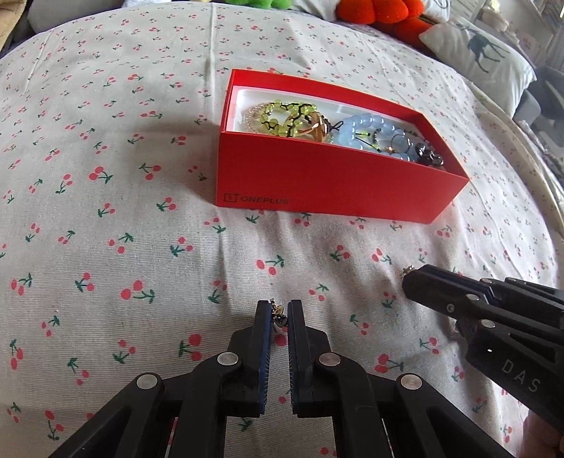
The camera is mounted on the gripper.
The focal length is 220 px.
please estimate depth for the point at column 121, row 414
Answer in a sentence.
=> The z-distance from the camera to the point at column 121, row 414 is 4.9 cm.
Which is at a greater distance from the camera, the point at column 384, row 204 or the small earring @ column 279, row 315? Answer in a sentence.
=> In this photo, of the point at column 384, row 204 and the small earring @ column 279, row 315, the more distant one is the point at column 384, row 204.
Based on this photo, what's the distance between the point at column 439, row 342 and the point at column 121, row 414? Answer in a sentence.
=> The straight-line distance between the point at column 439, row 342 and the point at column 121, row 414 is 17.6 cm.
